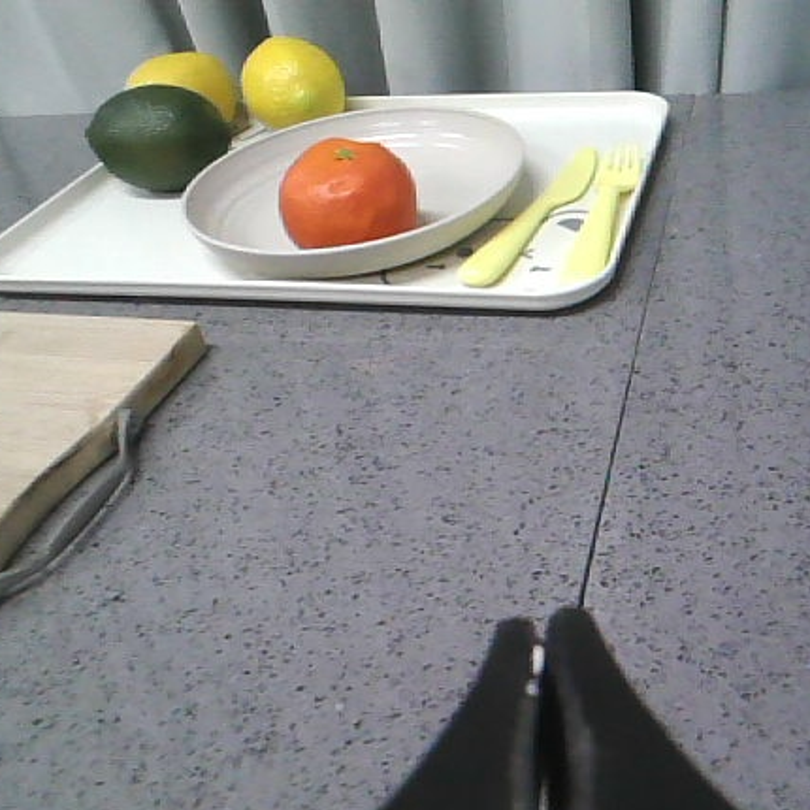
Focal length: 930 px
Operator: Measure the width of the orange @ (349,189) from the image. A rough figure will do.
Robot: approx. 7 centimeters
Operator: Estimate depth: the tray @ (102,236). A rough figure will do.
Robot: approx. 57 centimeters
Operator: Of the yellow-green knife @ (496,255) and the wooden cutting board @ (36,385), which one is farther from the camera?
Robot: the yellow-green knife
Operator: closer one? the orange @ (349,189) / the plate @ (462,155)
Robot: the orange
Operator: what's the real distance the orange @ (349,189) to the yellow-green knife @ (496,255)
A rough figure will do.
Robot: approx. 8 centimeters
